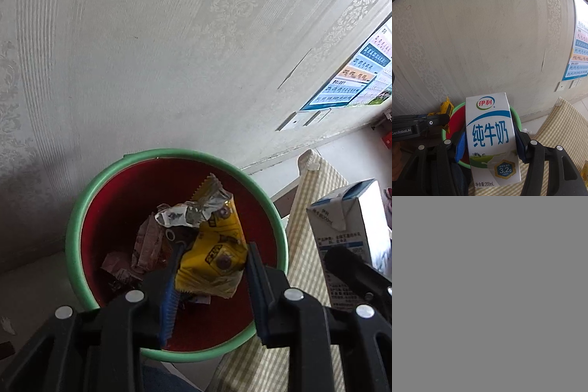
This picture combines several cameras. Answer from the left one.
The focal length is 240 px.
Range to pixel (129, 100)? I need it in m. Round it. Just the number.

0.28

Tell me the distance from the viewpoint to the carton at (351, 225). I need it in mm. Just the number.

115

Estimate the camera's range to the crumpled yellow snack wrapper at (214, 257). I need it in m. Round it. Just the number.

0.11

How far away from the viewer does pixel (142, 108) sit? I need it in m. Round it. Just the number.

0.31

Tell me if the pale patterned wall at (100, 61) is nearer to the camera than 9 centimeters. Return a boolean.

False

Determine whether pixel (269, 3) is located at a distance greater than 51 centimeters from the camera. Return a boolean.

False

